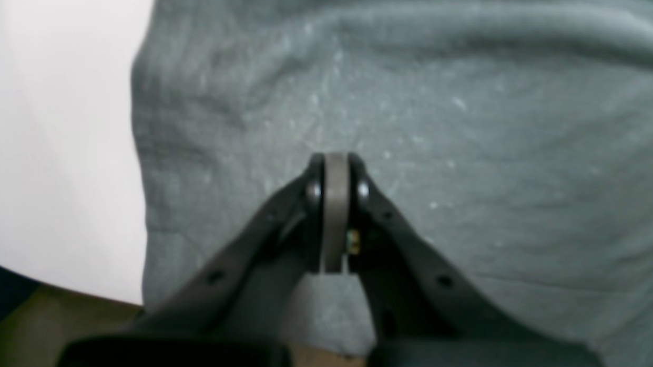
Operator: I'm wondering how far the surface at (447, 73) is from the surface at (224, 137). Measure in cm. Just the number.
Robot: 13.0
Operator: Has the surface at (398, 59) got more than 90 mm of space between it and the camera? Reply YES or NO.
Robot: YES
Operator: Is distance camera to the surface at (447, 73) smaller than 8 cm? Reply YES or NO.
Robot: NO
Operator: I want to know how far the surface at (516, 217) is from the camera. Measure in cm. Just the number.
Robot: 17.4
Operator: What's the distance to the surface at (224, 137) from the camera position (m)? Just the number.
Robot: 0.155
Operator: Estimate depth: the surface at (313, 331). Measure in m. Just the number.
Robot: 0.171
